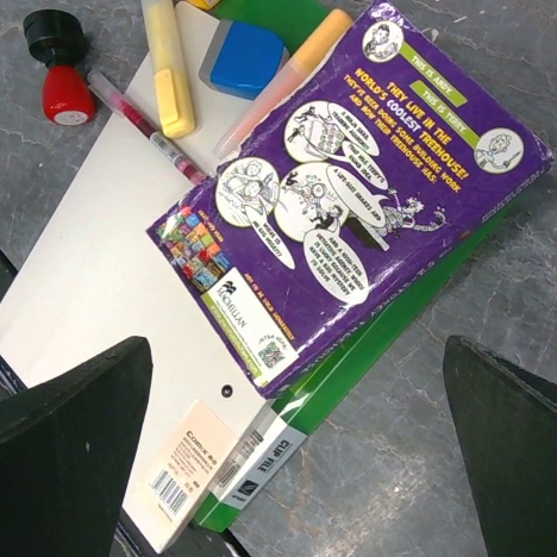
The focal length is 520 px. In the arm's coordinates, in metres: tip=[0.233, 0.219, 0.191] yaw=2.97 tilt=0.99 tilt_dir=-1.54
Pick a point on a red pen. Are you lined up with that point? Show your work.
Red pen: pixel (110, 95)
Where the gripper would land if lowered vertically: (383, 335)
Offset right in the picture ≈ -0.200 m
Offset up in the picture ≈ 0.174 m
Picture right, in the arm's axes = (cos(yaw), sin(yaw)) = (cos(2.97), sin(2.97)) = (-0.985, 0.171)
Picture up, in the arm's axes = (-sin(yaw), cos(yaw)) = (-0.171, -0.985)
Move = offset right · picture right + offset up · picture up = -0.200 · (-0.985, 0.171) + 0.174 · (-0.171, -0.985) = (0.167, -0.206) m
New position = tip + move = (0.233, 0.219) + (0.167, -0.206) = (0.400, 0.013) m
Length of the move = √(0.167² + (-0.206)²) = 0.265 m
Lined up (within 0.02 m)? 0.265 ≥ 0.02, so no
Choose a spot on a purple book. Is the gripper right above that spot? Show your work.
Purple book: pixel (390, 157)
Where the gripper would land if lowered vertically: (383, 335)
Offset right in the picture ≈ 0.011 m
Offset up in the picture ≈ 0.095 m
Picture right, in the arm's axes = (cos(yaw), sin(yaw)) = (cos(2.97), sin(2.97)) = (-0.985, 0.171)
Picture up, in the arm's axes = (-sin(yaw), cos(yaw)) = (-0.171, -0.985)
Move = offset right · picture right + offset up · picture up = 0.011 · (-0.985, 0.171) + 0.095 · (-0.171, -0.985) = (-0.027, -0.092) m
New position = tip + move = (0.233, 0.219) + (-0.027, -0.092) = (0.206, 0.127) m
Length of the move = √((-0.027)² + (-0.092)²) = 0.096 m
Lined up (within 0.02 m)? 0.096 ≥ 0.02, so no
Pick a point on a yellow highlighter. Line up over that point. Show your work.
Yellow highlighter: pixel (176, 113)
Where the gripper would land if lowered vertically: (383, 335)
Offset right in the picture ≈ -0.135 m
Offset up in the picture ≈ 0.148 m
Picture right, in the arm's axes = (cos(yaw), sin(yaw)) = (cos(2.97), sin(2.97)) = (-0.985, 0.171)
Picture up, in the arm's axes = (-sin(yaw), cos(yaw)) = (-0.171, -0.985)
Move = offset right · picture right + offset up · picture up = -0.135 · (-0.985, 0.171) + 0.148 · (-0.171, -0.985) = (0.108, -0.169) m
New position = tip + move = (0.233, 0.219) + (0.108, -0.169) = (0.341, 0.050) m
Length of the move = √(0.108² + (-0.169)²) = 0.201 m
Lined up before moving (within 0.02 m)? 0.201 ≥ 0.02, so no
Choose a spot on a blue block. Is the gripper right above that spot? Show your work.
Blue block: pixel (246, 54)
Where the gripper would land if lowered vertically: (383, 335)
Offset right in the picture ≈ -0.083 m
Offset up in the picture ≈ 0.179 m
Picture right, in the arm's axes = (cos(yaw), sin(yaw)) = (cos(2.97), sin(2.97)) = (-0.985, 0.171)
Picture up, in the arm's axes = (-sin(yaw), cos(yaw)) = (-0.171, -0.985)
Move = offset right · picture right + offset up · picture up = -0.083 · (-0.985, 0.171) + 0.179 · (-0.171, -0.985) = (0.051, -0.191) m
New position = tip + move = (0.233, 0.219) + (0.051, -0.191) = (0.284, 0.028) m
Length of the move = √(0.051² + (-0.191)²) = 0.198 m
Lined up (within 0.02 m)? 0.198 ≥ 0.02, so no
